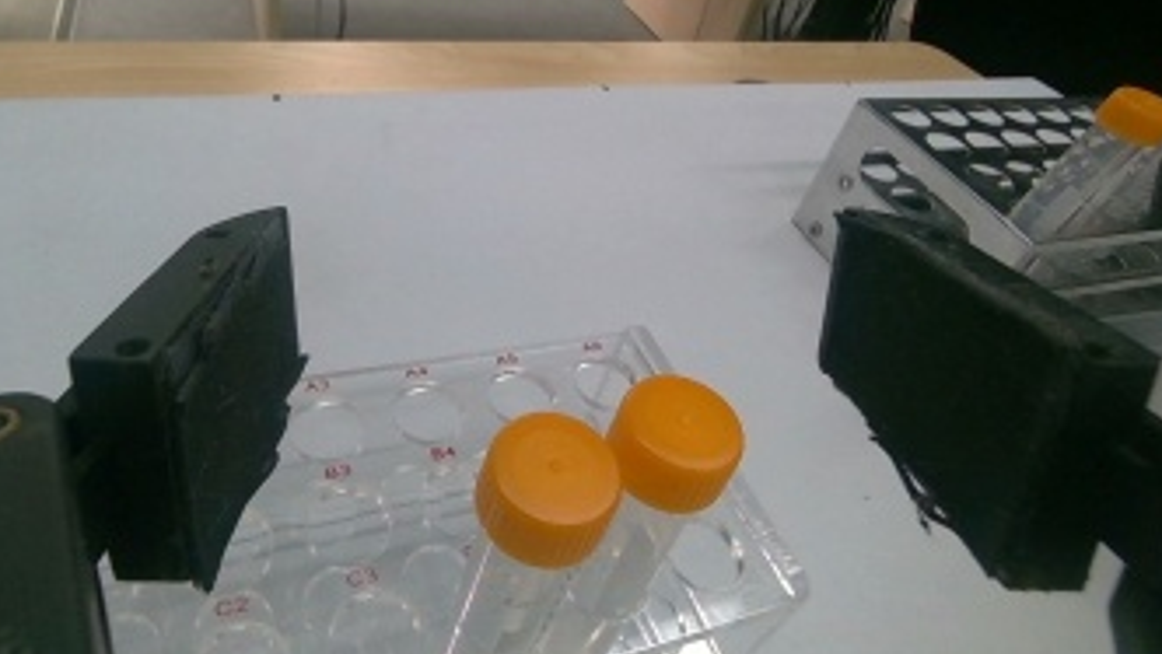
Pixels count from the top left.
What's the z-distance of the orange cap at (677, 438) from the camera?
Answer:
Approximately 12.0 cm.
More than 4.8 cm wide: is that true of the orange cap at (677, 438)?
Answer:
No
